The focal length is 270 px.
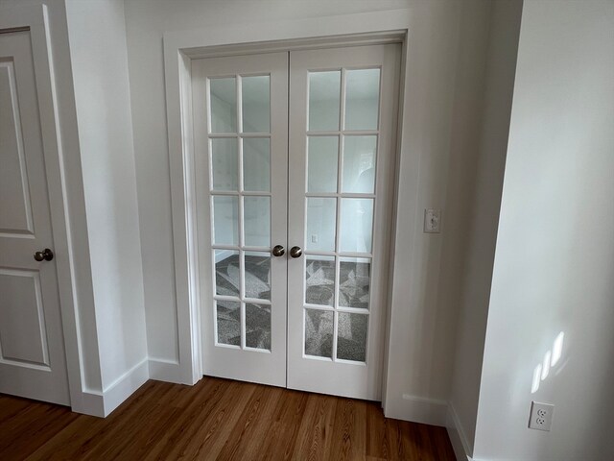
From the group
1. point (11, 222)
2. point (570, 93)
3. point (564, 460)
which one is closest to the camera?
point (570, 93)

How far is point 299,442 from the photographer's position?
138 cm

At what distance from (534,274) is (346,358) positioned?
3.60 ft

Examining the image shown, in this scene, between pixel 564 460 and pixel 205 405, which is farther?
pixel 205 405

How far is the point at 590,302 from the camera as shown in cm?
102

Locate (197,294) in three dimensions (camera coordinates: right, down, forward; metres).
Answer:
(-0.73, 0.42, 1.76)

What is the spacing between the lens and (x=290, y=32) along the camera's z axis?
4.50ft

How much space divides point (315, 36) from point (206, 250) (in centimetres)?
137

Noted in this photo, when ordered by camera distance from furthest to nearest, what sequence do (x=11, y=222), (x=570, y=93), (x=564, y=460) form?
(x=11, y=222) → (x=564, y=460) → (x=570, y=93)

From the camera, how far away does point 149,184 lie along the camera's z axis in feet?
5.44

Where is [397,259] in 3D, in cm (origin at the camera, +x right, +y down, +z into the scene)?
(48, 16, 141)

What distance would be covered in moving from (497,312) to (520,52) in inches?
38.9

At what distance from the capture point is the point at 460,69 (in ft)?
4.12

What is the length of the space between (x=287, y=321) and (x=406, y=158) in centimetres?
118

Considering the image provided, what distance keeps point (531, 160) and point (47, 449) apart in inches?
100

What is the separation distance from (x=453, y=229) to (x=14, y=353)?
8.67 ft

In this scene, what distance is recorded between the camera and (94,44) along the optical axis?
139cm

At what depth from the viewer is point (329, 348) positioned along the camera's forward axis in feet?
5.56

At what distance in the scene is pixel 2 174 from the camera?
4.76ft

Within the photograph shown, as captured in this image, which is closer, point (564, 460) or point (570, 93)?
point (570, 93)

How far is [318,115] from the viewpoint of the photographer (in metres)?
1.52

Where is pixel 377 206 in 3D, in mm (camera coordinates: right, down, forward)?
(394, -137, 1487)
